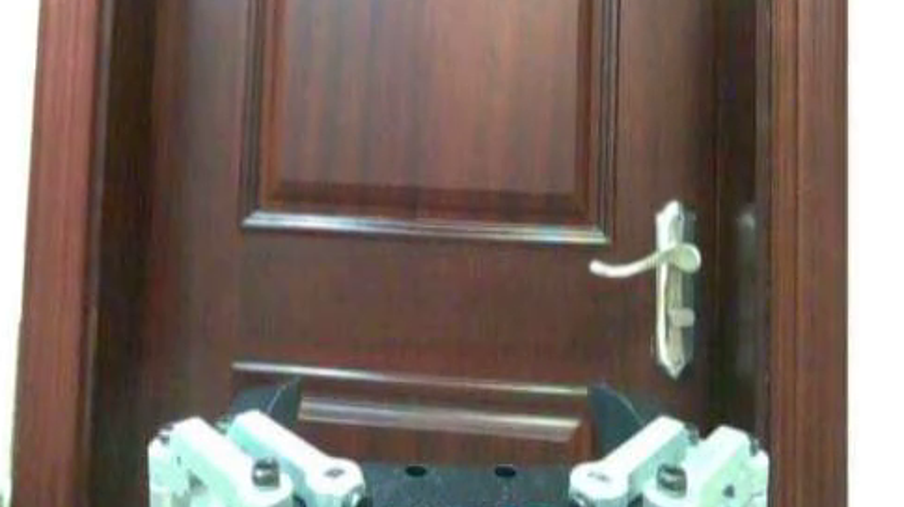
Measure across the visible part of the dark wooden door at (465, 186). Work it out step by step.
True span ≈ 67.8 cm
Opposite edges: (148, 186), (714, 186)
Apparent span = 714 − 148 = 566 px
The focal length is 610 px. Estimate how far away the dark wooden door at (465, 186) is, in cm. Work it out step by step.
Depth = focal length × true span / apparent span = 610 × 67.8 / 566 = 73.1 cm
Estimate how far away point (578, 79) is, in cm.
72.5
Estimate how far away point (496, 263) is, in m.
0.720
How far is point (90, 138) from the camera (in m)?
0.646
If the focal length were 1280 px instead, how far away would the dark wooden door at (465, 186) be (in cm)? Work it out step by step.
Depth = focal length × true span / apparent span = 1280 × 67.8 / 566 = 153.3 cm
